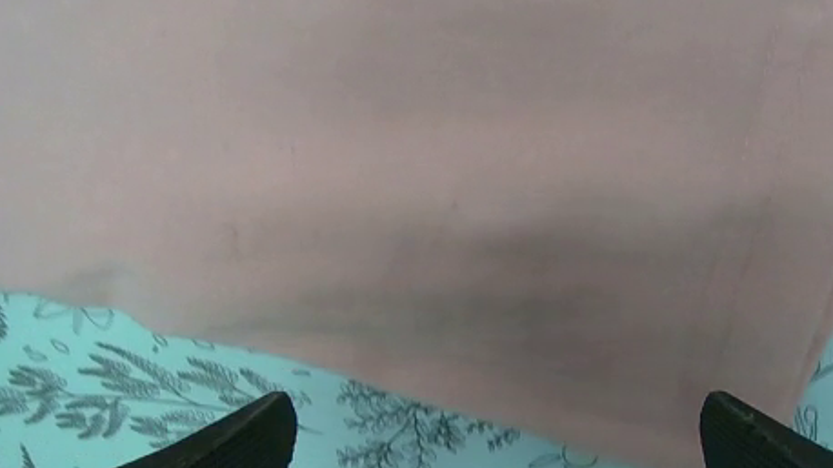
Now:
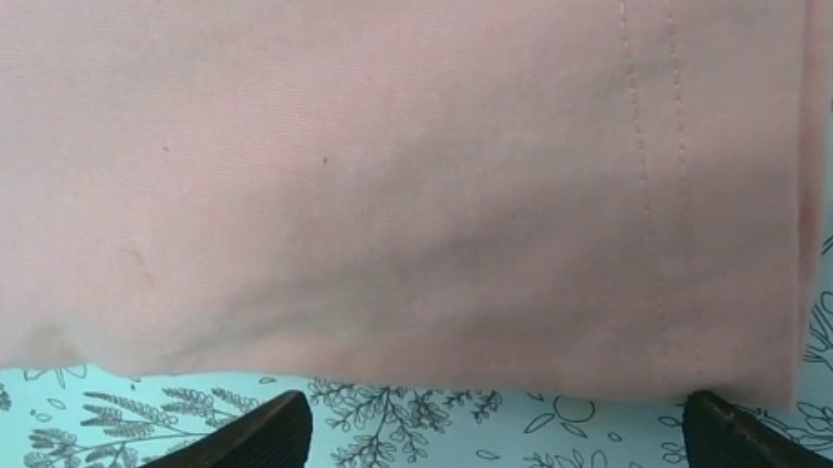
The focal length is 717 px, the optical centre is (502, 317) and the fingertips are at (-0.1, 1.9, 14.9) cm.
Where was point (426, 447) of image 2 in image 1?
[433, 462]
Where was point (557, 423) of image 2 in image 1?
[560, 464]
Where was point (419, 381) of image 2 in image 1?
[450, 405]
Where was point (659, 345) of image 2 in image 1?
[671, 418]
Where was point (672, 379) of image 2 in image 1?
[672, 448]
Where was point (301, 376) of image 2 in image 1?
[338, 375]
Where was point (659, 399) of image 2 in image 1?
[652, 464]
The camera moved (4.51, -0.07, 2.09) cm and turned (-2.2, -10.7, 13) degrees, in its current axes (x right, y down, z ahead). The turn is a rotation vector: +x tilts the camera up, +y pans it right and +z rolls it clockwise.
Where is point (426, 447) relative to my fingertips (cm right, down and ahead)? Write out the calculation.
In image 1: (433, 462)
Lens distortion: small
With the camera's turn undone = (433, 462) rotated by (2.2, 10.7, -13) degrees = (597, 431)
Disparity in x = 597 - 426 = 171 px
Pixels from centre = 597 - 502 = 95 px
Depth = (focal length · move right - pixels from centre · move ahead) / disparity = (717 · 4.51 - 95 · 2.09) / 171 = (3233.67 - 198.55) / 171 = 3035.12 / 171 = 17.7 cm
Right of the camera = (x - centre x) · depth / focal length = (426 - 502) · 17.7 / 717 = -1.9 cm
Down from the camera = (y - centre y) · depth / focal length = (447 - 317) · 17.7 / 717 = 3.2 cm
From the fingertips = (right, down, depth) - fingertips = (-1.9, 3.2, 17.7) - (-0.1, 1.9, 14.9) = (-1.8, 1.3, 2.8) cm
If I closed now, would that point be between the fingertips? no
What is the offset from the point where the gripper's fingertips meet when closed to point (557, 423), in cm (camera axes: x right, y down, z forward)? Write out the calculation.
In image 1: (560, 464)
Lens distortion: small
With the camera's turn undone = (560, 464) rotated by (2.2, 10.7, -13) degrees = (726, 408)
Disparity in x = 726 - 557 = 169 px
Pixels from centre = 726 - 502 = 224 px
Depth = (focal length · move right - pixels from centre · move ahead) / disparity = (717 · 4.51 - 224 · 2.09) / 169 = (3233.67 - 468.16) / 169 = 2765.51 / 169 = 16.4 cm
Right of the camera = (x - centre x) · depth / focal length = (557 - 502) · 16.4 / 717 = 1.3 cm
Down from the camera = (y - centre y) · depth / focal length = (423 - 317) · 16.4 / 717 = 2.4 cm
From the fingertips = (right, down, depth) - fingertips = (1.3, 2.4, 16.4) - (-0.1, 1.9, 14.9) = (1.4, 0.5, 1.5) cm
If I closed now, would that point be between the fingertips? maybe
